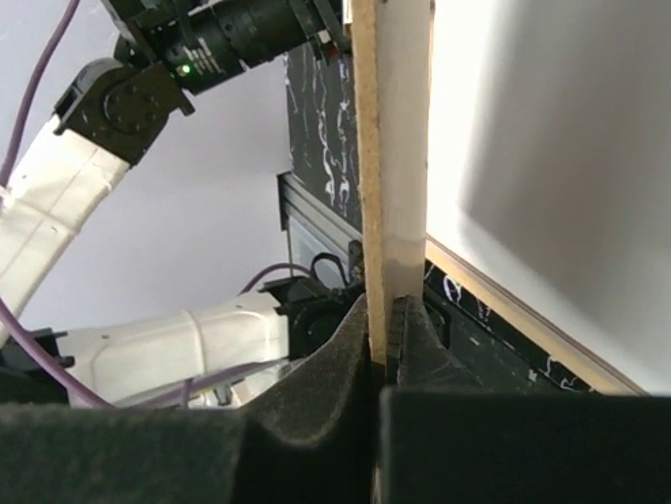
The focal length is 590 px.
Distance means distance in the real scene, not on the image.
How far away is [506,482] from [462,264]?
0.52m

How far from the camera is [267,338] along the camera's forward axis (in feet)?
1.94

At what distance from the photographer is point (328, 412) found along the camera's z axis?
75mm

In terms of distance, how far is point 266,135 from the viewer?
85.6cm

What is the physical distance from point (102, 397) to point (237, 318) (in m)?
0.13

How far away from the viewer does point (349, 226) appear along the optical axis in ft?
2.48

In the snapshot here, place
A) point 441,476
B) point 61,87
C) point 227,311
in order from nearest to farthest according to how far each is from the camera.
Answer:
1. point 441,476
2. point 227,311
3. point 61,87

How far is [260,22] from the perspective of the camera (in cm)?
45.9

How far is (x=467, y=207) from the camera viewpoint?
515mm

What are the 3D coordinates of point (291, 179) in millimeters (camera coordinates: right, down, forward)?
(-61, -107, 881)

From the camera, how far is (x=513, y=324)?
49.3cm

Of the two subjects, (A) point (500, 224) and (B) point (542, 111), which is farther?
(A) point (500, 224)

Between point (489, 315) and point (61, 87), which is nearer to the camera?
point (489, 315)

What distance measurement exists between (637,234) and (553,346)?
0.421 feet

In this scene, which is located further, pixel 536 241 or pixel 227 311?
pixel 227 311

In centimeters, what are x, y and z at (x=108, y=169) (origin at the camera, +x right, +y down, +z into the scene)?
(-16.6, -6.1, 46.2)

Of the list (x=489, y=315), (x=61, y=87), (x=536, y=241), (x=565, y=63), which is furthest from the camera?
(x=61, y=87)

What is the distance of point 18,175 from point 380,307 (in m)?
0.42

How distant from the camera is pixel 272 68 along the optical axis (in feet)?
2.67

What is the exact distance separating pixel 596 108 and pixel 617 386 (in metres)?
0.20

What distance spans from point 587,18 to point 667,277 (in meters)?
0.17

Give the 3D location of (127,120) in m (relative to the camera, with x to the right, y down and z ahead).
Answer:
(-0.151, -0.097, 0.454)

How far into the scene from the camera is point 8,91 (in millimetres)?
693
